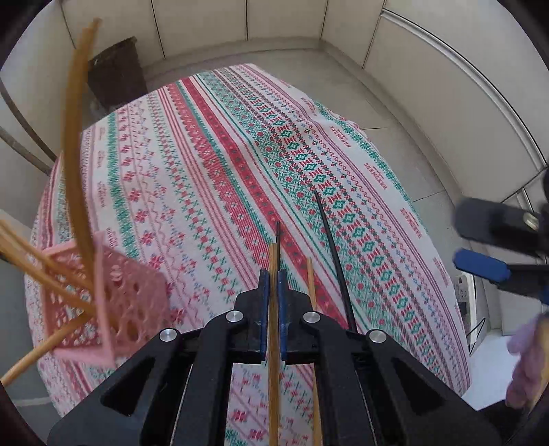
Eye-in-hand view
Let me check the distance from the surface at 219,248 to the surface at 127,286.
Answer:
97 millimeters.
Range to the surface at 234,52?
Answer:
792 millimeters.
depth of the surface at 451,287
Answer:
182 millimeters.
Depth estimate for the surface at 219,248, please.
Answer:
193 millimeters.
How much depth separates the surface at 185,242 from the surface at 322,150?
Answer:
52 millimeters.
Give me the range from the camera to the surface at 430,298.
Answer:
178 millimeters.
Work out how far the surface at 185,242 is from the surface at 322,150.
Answer:
188 millimeters.
what is distance of the surface at 127,286 to the camera
Answer:
108 millimeters.
